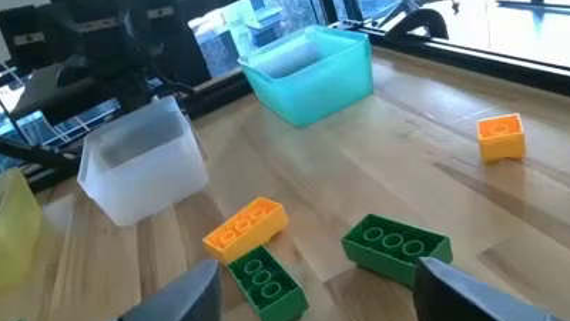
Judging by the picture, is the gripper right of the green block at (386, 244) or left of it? left
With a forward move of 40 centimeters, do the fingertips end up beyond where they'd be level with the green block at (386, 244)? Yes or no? yes
